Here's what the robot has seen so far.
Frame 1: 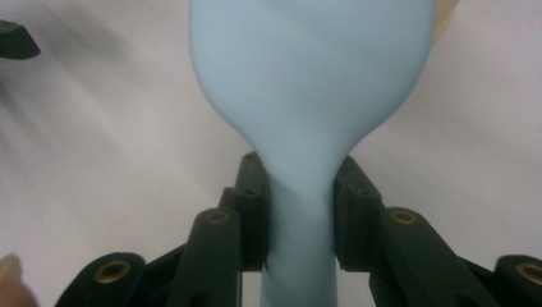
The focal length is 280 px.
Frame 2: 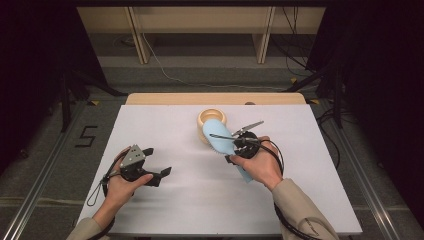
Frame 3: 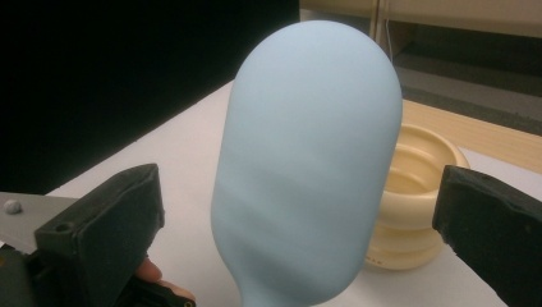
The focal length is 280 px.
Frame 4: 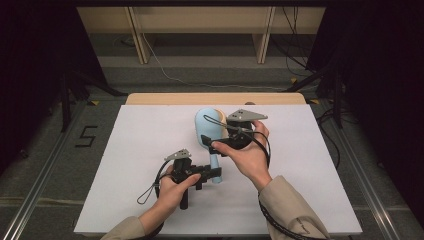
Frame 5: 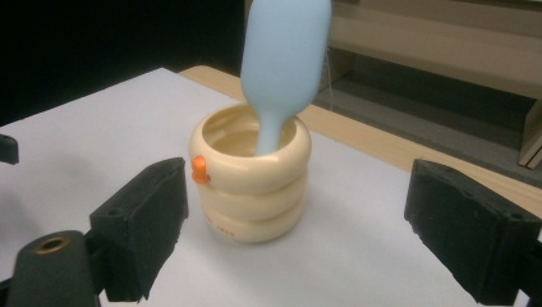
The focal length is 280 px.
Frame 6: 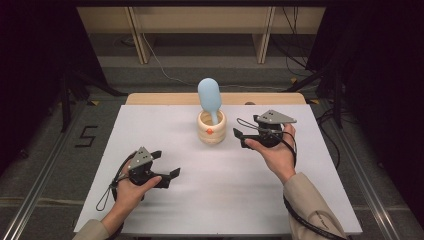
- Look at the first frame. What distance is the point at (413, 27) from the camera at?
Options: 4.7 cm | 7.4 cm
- 7.4 cm
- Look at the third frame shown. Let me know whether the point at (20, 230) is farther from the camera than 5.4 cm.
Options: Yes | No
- Yes
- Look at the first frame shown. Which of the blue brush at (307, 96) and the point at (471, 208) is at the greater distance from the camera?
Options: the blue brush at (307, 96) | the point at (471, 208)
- the point at (471, 208)
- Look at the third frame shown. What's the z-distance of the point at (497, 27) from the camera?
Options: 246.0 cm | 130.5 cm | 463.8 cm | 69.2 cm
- 130.5 cm
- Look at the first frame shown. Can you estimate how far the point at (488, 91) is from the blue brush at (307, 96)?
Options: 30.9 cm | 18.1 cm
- 18.1 cm
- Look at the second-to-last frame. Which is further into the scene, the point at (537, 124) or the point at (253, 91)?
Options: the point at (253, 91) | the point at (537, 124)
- the point at (537, 124)
